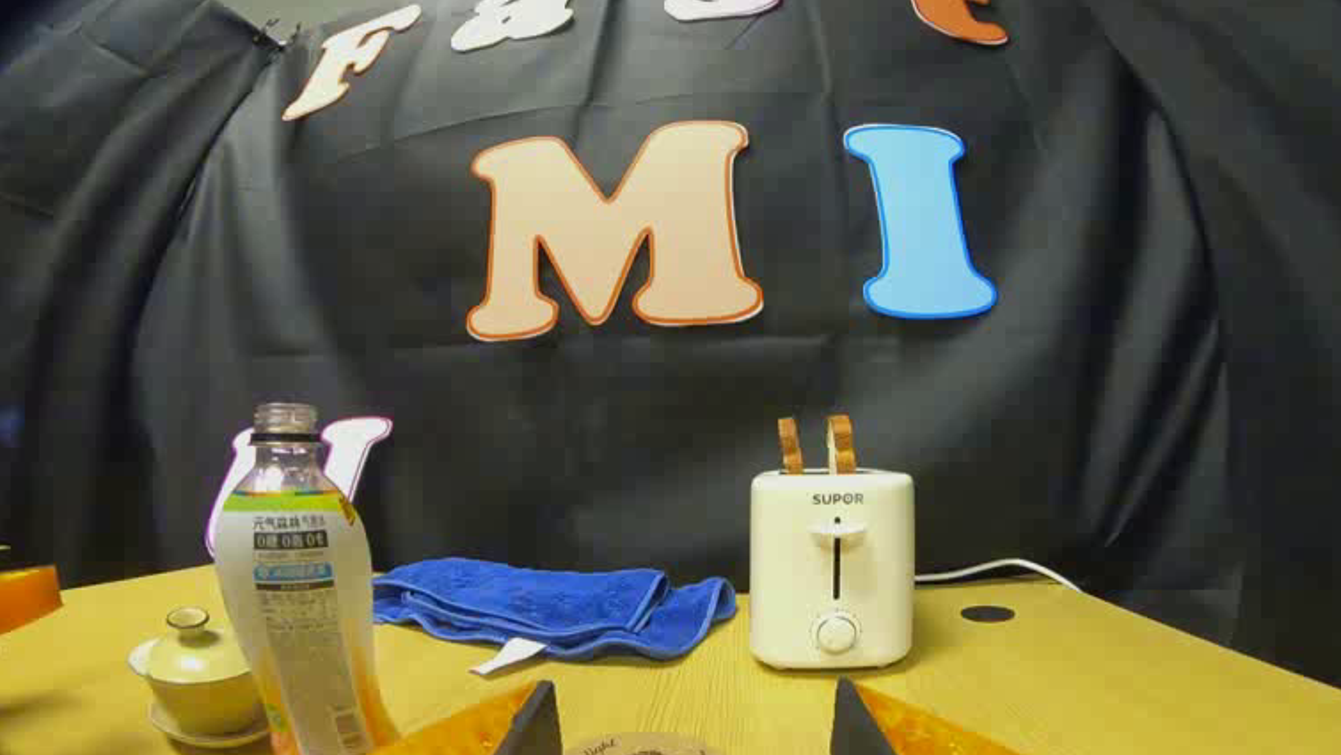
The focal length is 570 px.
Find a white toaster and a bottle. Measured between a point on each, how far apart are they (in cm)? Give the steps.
White toaster: at (828, 519), depth ≈ 40.2 cm
Bottle: at (292, 537), depth ≈ 17.0 cm
Gap in the image plane ≈ 24.2 cm
Depth gap = 40.2 - 17.0 = 23.2 cm
Straight-line distance = sqrt(gap in the image plane^2 + depth gap^2) = sqrt(24.2^2 + 23.2^2) = 33.5 cm
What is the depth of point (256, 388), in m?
0.791
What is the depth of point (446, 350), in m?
0.748
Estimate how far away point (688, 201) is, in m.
0.699
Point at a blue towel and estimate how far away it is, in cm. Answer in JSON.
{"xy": [466, 599], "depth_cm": 54.8}
